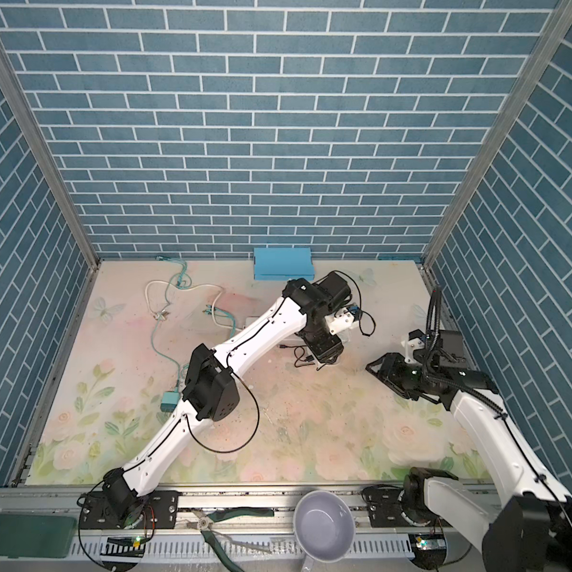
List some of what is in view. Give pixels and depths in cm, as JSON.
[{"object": "dark green board", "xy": [13, 535], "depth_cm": 69.5}, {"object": "grey bowl", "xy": [324, 523], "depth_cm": 73.1}, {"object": "green handled pliers", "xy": [203, 522], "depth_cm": 72.5}]
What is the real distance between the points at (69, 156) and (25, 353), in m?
0.548
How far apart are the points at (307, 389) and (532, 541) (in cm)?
56.3
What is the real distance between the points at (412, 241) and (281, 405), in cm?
75.0
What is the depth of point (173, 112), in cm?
89.0
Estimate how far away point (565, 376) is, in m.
0.736
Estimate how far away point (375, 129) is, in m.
0.925
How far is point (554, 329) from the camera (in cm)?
76.3
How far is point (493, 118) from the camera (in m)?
0.907
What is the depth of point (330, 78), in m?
0.827
